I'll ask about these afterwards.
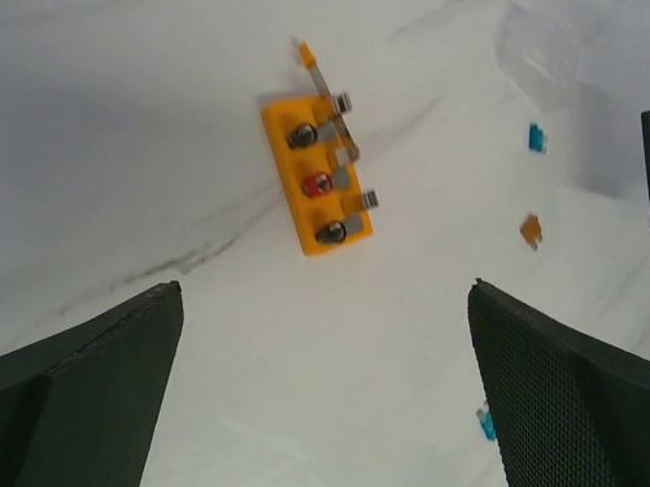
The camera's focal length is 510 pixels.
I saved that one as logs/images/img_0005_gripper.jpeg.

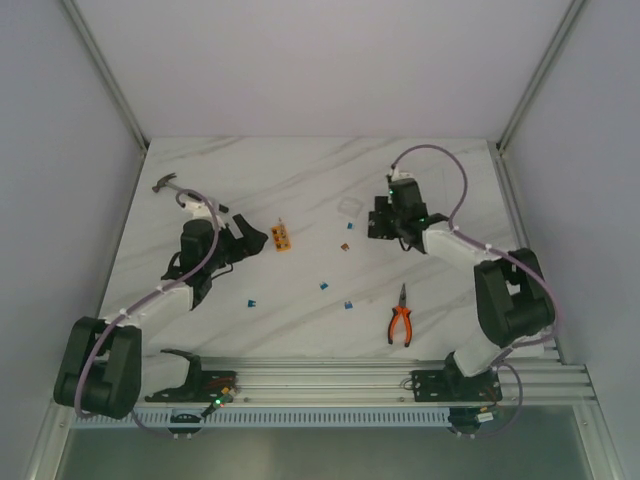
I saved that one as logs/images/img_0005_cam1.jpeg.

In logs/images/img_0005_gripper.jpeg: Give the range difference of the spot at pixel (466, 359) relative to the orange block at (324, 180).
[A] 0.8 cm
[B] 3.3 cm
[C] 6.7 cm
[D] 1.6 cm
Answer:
[C]
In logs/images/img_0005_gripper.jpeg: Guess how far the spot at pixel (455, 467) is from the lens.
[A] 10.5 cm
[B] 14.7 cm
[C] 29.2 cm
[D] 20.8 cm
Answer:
[C]
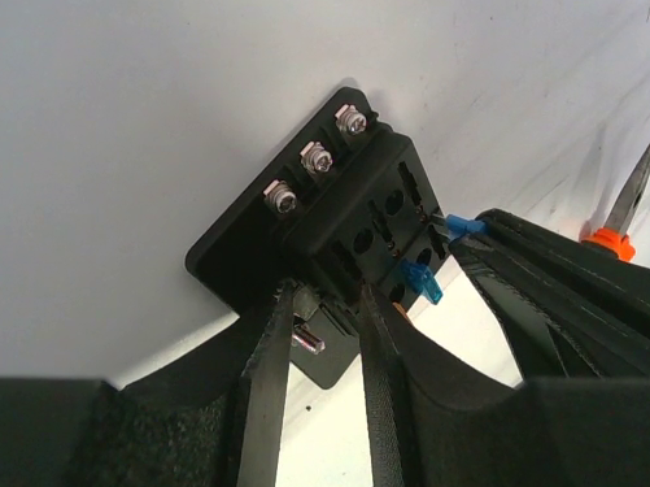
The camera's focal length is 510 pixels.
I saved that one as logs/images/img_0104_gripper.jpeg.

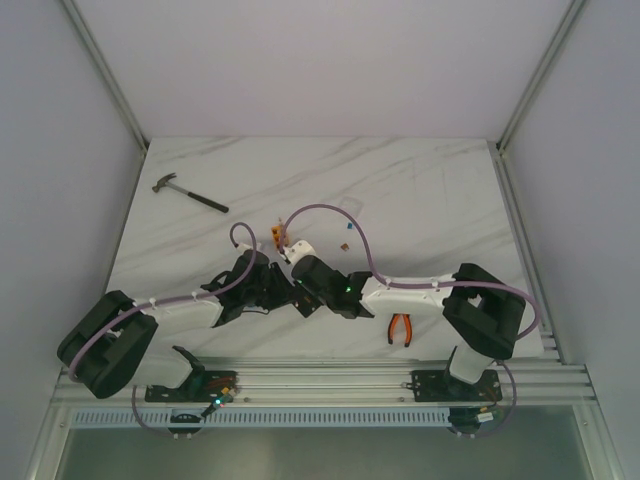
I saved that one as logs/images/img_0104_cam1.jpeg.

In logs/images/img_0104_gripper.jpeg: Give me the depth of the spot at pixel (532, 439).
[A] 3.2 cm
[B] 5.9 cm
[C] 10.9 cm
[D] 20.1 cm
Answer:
[A]
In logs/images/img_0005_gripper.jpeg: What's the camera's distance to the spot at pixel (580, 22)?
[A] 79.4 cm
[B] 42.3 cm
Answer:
[B]
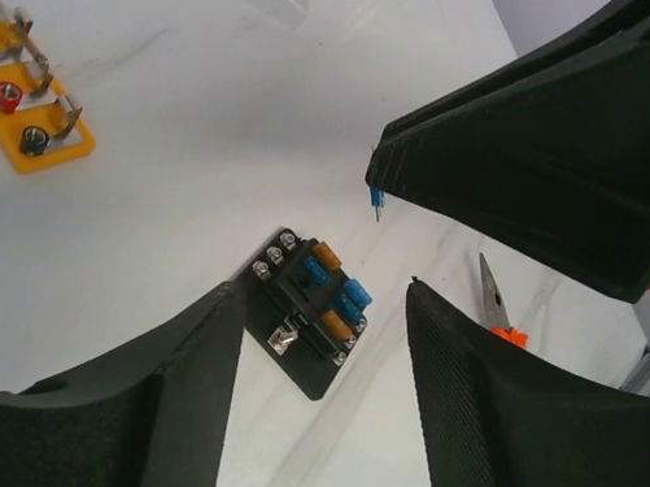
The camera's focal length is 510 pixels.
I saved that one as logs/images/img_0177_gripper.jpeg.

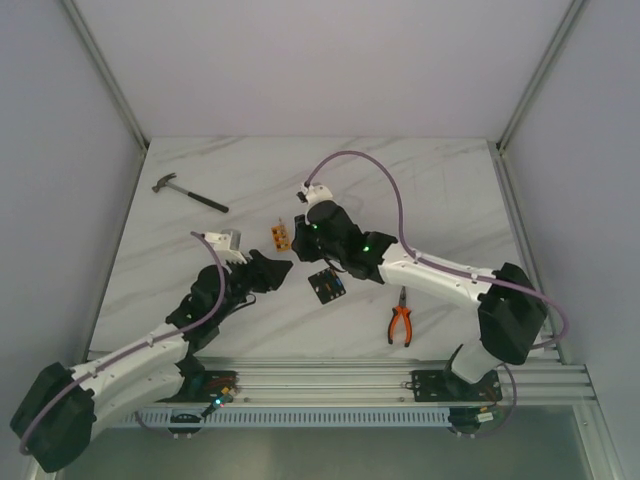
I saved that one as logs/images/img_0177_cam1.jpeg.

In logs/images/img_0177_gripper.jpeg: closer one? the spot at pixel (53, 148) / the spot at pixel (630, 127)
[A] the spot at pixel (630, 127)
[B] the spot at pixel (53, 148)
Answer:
[A]
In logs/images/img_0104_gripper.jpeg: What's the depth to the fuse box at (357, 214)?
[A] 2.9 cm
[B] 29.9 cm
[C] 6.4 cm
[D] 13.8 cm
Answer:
[D]
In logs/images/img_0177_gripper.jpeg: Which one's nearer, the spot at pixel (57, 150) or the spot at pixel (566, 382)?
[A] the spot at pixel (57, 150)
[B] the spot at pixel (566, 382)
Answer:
[B]
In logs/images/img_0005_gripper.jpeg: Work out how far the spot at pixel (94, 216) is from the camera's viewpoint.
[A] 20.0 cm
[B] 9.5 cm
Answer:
[A]
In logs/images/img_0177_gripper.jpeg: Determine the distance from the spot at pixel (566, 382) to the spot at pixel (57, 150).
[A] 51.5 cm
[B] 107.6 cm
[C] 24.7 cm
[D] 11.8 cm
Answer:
[C]
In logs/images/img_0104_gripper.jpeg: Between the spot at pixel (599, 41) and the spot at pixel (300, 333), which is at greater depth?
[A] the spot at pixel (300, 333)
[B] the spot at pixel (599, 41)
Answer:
[B]
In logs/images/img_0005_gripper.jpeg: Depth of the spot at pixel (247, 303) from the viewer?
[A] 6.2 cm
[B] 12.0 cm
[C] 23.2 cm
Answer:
[C]
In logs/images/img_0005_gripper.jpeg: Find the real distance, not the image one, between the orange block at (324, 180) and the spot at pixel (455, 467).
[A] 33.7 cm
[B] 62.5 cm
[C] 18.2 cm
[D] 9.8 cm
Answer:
[C]
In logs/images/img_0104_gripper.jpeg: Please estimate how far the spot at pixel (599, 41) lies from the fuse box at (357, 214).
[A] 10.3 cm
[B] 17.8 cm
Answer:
[B]
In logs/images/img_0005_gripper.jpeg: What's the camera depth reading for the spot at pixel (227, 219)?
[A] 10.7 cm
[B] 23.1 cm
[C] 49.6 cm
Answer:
[B]
